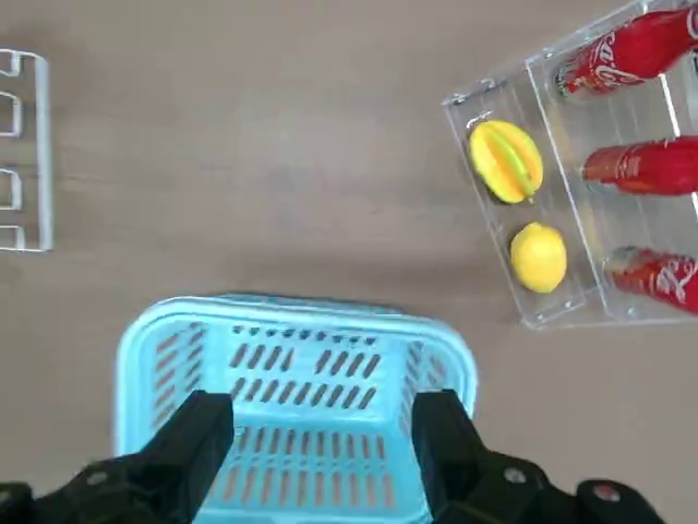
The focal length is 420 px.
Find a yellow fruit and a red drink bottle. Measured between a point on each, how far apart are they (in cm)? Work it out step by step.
Yellow fruit: at (539, 253), depth ≈ 49.7 cm
Red drink bottle: at (626, 57), depth ≈ 33.4 cm
Offset in the image plane ≈ 15.2 cm
Depth offset = 49.7 - 33.4 = 16.3 cm
Distance = √(offset in the image plane² + depth offset²) = √(15.2² + 16.3²) = 22.3 cm
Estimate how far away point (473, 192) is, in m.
0.536
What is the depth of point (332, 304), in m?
0.540
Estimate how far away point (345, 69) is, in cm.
50.3
